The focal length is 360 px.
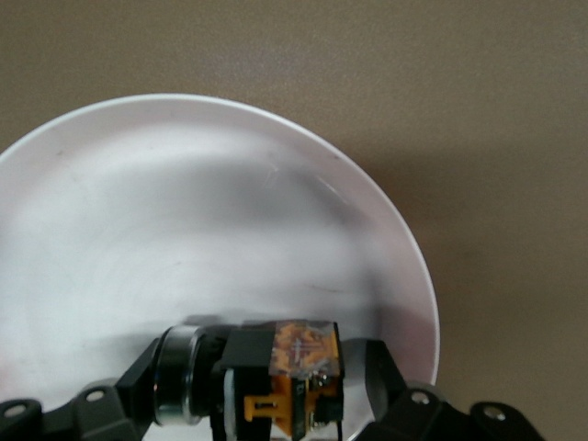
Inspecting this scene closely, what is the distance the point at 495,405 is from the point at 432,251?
2.30 inches

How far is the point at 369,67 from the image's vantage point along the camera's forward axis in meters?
0.13

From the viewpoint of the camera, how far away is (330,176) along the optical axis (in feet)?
0.42

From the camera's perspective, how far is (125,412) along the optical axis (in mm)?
111

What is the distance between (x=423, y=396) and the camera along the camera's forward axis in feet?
0.35

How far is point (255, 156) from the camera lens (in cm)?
12.9

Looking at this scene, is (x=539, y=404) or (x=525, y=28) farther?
(x=539, y=404)

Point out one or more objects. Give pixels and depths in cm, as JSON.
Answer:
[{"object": "orange switch", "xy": [299, 372], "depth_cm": 11.2}]

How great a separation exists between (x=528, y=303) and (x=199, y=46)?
0.17 metres

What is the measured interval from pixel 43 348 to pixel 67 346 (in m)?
0.01

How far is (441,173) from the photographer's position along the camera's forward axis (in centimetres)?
13.6

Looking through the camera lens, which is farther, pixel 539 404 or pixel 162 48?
pixel 539 404

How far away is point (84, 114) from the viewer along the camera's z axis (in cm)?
11.8

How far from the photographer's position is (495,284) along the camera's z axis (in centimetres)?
14.4

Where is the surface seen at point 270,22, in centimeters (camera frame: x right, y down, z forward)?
(-0.9, -7.1, 12.6)

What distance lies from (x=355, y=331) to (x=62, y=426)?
0.10 metres

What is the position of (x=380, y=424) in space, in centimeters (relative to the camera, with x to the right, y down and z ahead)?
(2.2, 5.2, 9.0)

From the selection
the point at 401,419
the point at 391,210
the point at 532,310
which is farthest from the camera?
the point at 532,310
